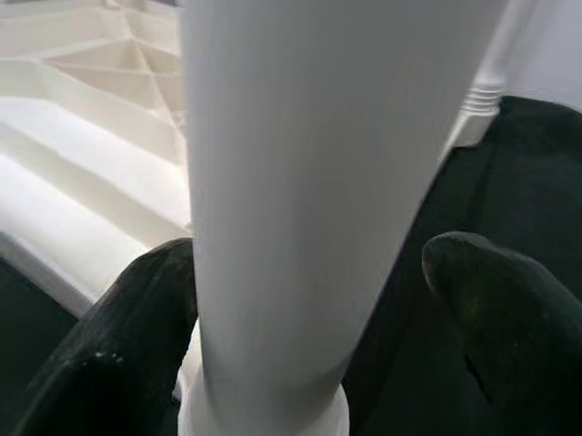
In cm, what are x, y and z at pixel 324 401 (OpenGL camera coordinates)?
(0.7, -4.0, -7.8)

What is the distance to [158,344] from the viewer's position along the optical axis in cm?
6.5

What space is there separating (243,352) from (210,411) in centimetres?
2.8

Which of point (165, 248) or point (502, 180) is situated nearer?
point (165, 248)

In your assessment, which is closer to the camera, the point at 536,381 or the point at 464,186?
the point at 536,381

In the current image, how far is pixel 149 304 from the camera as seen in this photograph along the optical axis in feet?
0.210

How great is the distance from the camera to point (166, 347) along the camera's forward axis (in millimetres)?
67

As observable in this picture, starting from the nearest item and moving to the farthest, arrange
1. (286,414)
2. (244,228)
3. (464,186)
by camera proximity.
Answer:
(244,228), (286,414), (464,186)

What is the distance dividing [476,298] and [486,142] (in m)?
0.284

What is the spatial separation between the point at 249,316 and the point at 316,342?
1.2 cm

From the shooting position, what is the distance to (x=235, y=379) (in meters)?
0.071

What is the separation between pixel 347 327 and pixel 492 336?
0.030m

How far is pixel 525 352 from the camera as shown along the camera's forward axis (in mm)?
64

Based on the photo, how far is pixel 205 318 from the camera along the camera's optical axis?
6.8cm

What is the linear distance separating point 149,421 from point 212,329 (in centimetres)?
1.8

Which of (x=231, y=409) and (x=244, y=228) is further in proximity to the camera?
(x=231, y=409)

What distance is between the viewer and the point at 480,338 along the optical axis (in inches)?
2.86

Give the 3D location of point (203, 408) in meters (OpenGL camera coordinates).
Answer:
(-0.020, -0.044, -0.084)

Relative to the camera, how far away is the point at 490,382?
71mm

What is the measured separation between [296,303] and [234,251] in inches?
0.49

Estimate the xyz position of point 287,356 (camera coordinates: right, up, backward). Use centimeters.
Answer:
(0.0, -2.4, -6.3)

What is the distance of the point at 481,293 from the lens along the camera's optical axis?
7.7 centimetres

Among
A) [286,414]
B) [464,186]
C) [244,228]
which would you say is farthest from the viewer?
[464,186]
